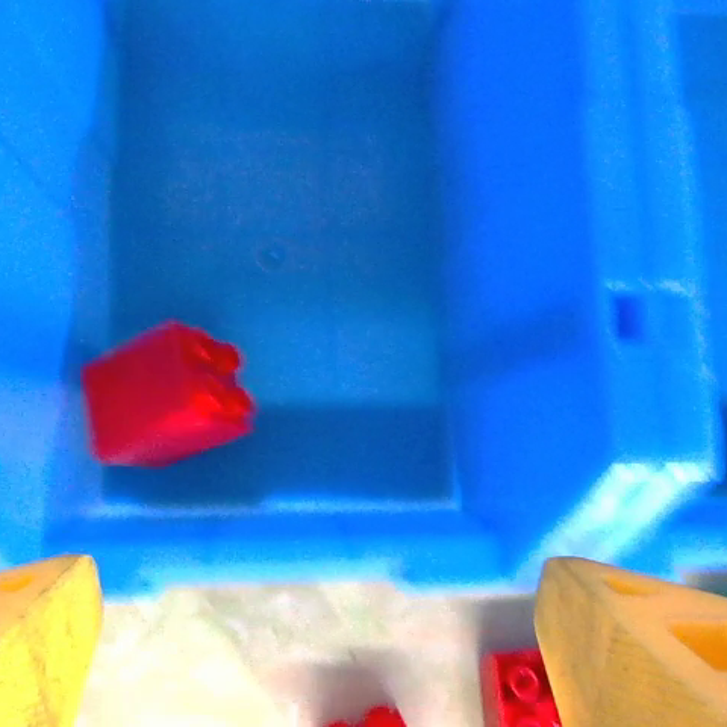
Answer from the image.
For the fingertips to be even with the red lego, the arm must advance 77 mm.
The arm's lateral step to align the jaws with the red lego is 44 mm left.
